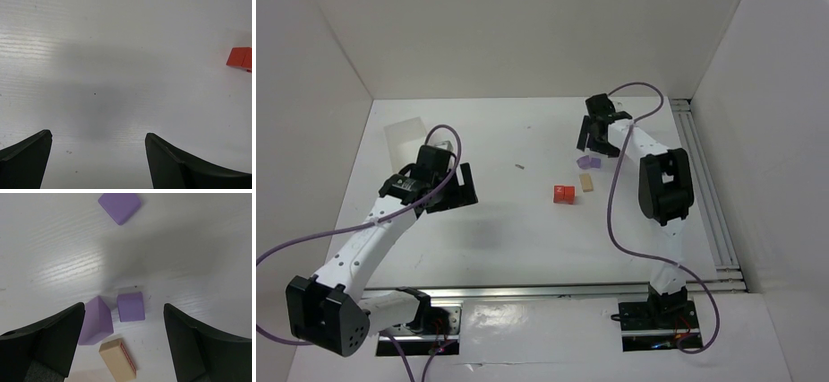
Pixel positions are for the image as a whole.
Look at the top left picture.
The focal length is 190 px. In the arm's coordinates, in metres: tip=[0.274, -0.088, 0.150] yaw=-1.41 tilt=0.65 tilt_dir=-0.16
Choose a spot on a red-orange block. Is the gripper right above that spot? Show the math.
Red-orange block: pixel (242, 57)
Going straight down, the gripper lands at: (79, 101)
Error right in the image ~ 0.256 m
Error up in the image ~ 0.068 m
Image right, in the arm's axes = (cos(yaw), sin(yaw)) = (cos(-1.41), sin(-1.41)) = (0.160, -0.987)
Image up, in the arm's axes = (-sin(yaw), cos(yaw)) = (0.987, 0.160)
Move = error right * image right + error up * image up = 0.256 * (0.160, -0.987) + 0.068 * (0.987, 0.160) = (0.108, -0.242) m
Goal = tip + move = (0.274, -0.088) + (0.108, -0.242) = (0.382, -0.330) m
Length of the move = sqrt(0.108**2 + (-0.242)**2) = 0.265 m
Lined up (within 0.02 m)? 0.265 >= 0.02, so no
